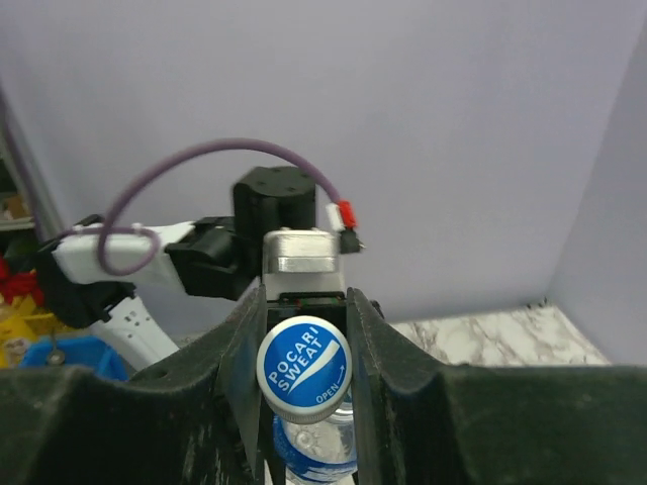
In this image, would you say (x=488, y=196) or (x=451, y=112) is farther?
(x=488, y=196)

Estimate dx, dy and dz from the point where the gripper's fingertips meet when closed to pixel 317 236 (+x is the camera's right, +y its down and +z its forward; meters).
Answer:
(0.000, -0.025, 0.097)

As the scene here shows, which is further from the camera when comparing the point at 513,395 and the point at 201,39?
the point at 201,39

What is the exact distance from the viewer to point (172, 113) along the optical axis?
63.1cm

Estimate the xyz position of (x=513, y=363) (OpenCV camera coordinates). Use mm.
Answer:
(388, 245, 818)

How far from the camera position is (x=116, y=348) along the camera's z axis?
1.773 feet

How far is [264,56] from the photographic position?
605 mm

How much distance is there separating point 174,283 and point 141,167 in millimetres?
354

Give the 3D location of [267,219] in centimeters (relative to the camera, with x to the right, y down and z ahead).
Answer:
(-4.7, -2.0, 31.7)

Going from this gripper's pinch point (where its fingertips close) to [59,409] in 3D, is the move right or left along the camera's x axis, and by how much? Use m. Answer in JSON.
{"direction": "left", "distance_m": 0.016}

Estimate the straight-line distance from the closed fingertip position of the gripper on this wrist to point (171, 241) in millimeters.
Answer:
289

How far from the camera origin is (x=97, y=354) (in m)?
0.74

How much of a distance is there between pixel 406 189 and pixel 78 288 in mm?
566

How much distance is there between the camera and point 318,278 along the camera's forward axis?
269 mm

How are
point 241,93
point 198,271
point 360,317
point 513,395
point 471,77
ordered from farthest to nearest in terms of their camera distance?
1. point 471,77
2. point 241,93
3. point 198,271
4. point 360,317
5. point 513,395

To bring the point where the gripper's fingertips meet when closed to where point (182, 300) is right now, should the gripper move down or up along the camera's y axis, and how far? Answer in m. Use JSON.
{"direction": "down", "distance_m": 0.098}

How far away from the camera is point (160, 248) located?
0.40 metres

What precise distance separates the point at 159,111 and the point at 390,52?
38.1 cm

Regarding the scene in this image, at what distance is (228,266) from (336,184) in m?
0.41

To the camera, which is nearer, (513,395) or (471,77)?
(513,395)

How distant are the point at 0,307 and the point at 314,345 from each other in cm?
83.7

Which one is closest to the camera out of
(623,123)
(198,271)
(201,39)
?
(198,271)

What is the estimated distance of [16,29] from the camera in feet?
1.79

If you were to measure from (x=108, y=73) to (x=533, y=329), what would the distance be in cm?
96.4

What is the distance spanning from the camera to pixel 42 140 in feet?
2.04

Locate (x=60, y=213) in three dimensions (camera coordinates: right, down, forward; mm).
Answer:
(-469, -56, 689)

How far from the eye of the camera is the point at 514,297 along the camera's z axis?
3.229 feet
